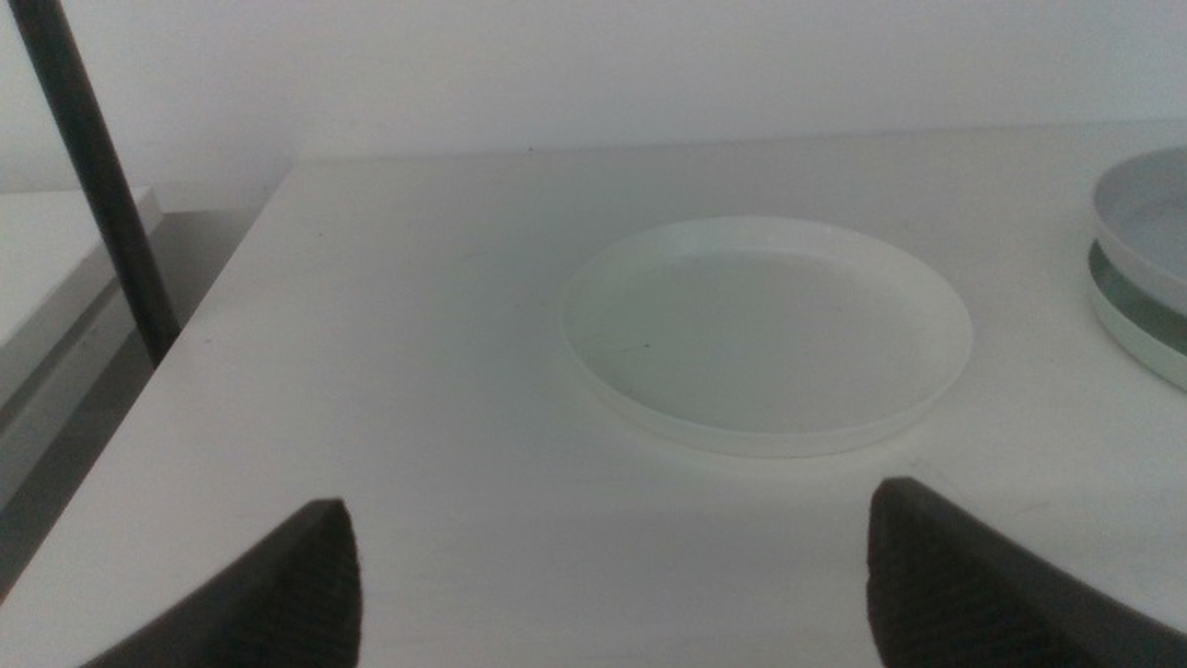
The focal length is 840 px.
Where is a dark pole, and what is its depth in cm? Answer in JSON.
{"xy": [93, 177], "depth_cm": 40.2}
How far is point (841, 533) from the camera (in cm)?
30.1
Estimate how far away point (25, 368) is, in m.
0.43
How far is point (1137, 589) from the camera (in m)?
0.27
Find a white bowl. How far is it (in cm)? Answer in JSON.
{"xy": [770, 334], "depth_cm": 40.6}
